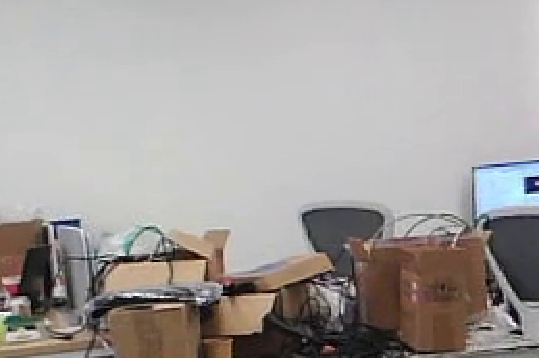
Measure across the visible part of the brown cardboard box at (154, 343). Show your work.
Actual size ≈ 18.3 cm
Edge pixels: (114, 347), (199, 339)
Apparent size = √((199 − 114)² + (347 − 339)²) = 85 px
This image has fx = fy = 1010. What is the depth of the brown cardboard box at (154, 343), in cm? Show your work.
Depth = focal length × actual size ÷ apparent size = 1010 × 18.3 ÷ 85 = 217.4 cm
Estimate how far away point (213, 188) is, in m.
3.779
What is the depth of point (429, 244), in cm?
234.5
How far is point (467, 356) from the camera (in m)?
2.280
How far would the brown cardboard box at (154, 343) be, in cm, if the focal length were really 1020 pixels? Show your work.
Depth = focal length × actual size ÷ apparent size = 1020 × 18.3 ÷ 85 = 219.6 cm
